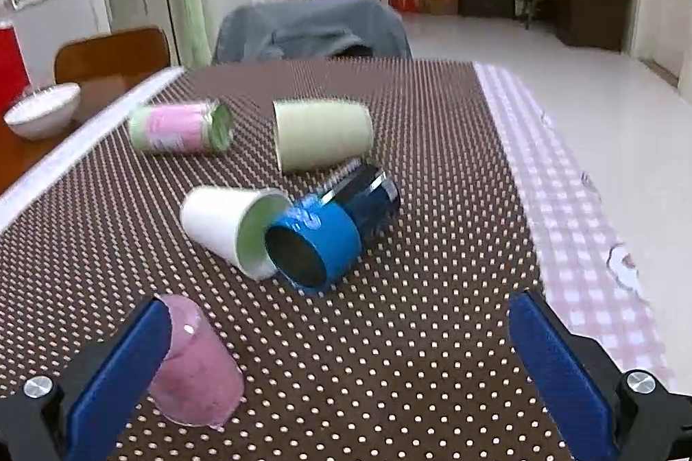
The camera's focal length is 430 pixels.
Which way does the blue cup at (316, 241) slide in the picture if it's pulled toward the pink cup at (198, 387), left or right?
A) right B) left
B
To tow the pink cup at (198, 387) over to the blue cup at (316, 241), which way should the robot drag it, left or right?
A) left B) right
B
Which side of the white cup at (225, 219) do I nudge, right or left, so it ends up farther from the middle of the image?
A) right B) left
A
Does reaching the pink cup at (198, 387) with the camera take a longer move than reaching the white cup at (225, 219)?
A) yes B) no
B
